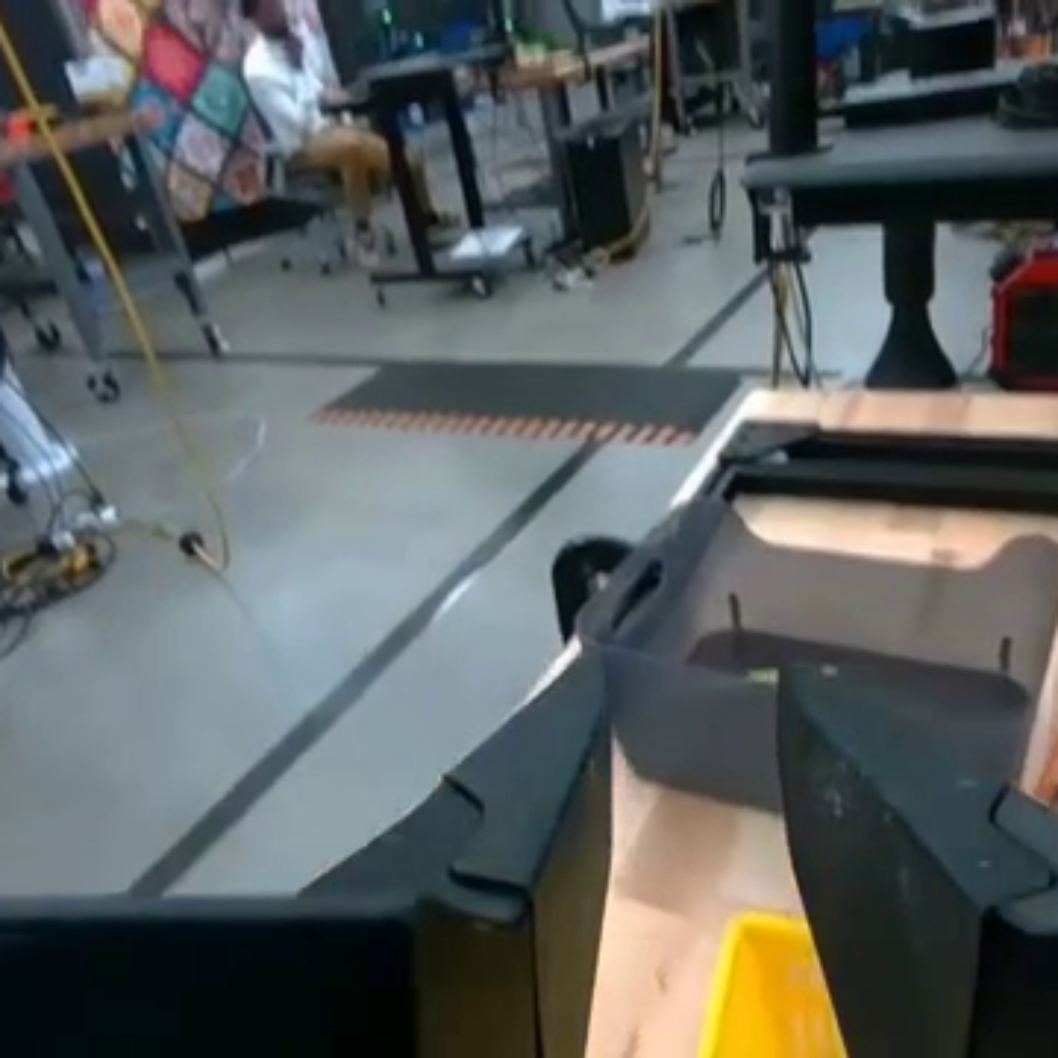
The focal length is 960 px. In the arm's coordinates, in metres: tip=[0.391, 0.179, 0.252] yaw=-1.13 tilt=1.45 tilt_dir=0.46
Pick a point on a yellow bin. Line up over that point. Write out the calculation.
Yellow bin: at (768, 1009)
Where the gripper would land: below the picture
Error right in the picture ≈ 0.004 m
Error up in the picture ≈ 0.122 m
Picture right, in the arm's axes = (cos(yaw), sin(yaw)) = (cos(-1.13), sin(-1.13)) = (0.427, -0.904)
Picture up, in the arm's axes = (-sin(yaw), cos(yaw)) = (0.904, 0.427)
Move = error right × picture right + error up × picture up = 0.004 × (0.427, -0.904) + 0.122 × (0.904, 0.427) = (0.112, 0.048) m
New position = tip + move = (0.391, 0.179) + (0.112, 0.048) = (0.503, 0.227) m
Length of the move = √(0.112² + 0.048²) = 0.122 m
Lined up before moving (within 0.02 m)? 0.122 ≥ 0.02, so no
